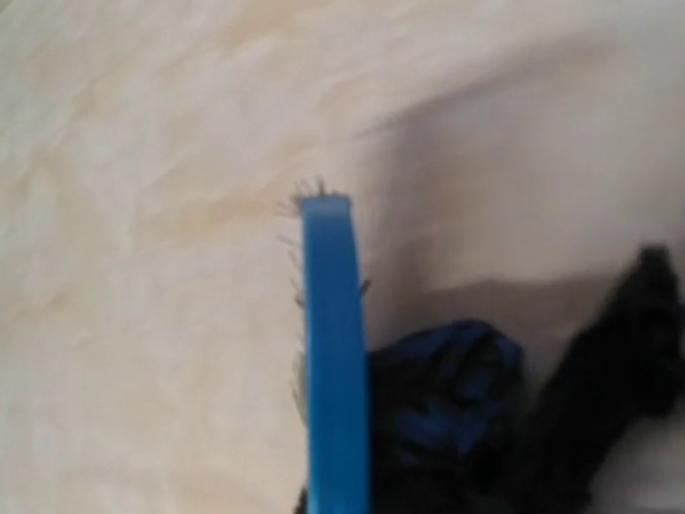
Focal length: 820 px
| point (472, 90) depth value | 17.0 cm |
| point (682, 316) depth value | 13.4 cm |
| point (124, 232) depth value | 25.9 cm |
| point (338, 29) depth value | 19.9 cm |
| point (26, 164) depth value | 31.5 cm |
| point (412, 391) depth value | 14.4 cm |
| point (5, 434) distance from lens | 31.1 cm |
